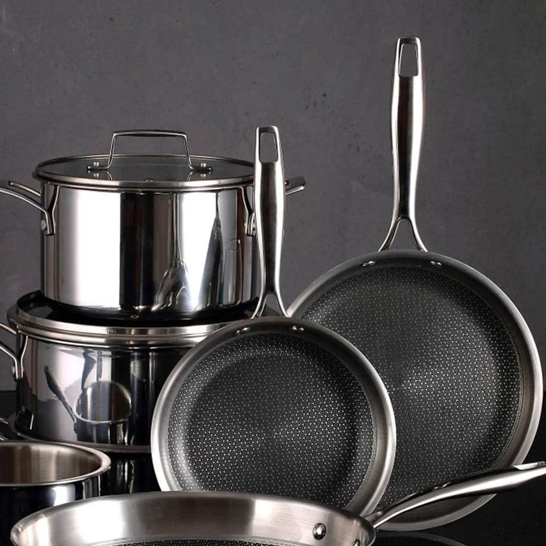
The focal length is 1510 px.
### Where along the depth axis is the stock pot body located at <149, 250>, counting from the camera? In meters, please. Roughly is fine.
1.6

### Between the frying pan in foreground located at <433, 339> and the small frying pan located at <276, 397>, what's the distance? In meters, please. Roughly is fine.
0.2

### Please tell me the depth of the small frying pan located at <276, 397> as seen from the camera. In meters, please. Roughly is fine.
1.5

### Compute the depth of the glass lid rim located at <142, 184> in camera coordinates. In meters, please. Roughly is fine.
1.6

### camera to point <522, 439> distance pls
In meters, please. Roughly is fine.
1.5

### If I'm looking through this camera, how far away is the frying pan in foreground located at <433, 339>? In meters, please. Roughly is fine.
1.6

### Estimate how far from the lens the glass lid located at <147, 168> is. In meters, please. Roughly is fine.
1.7

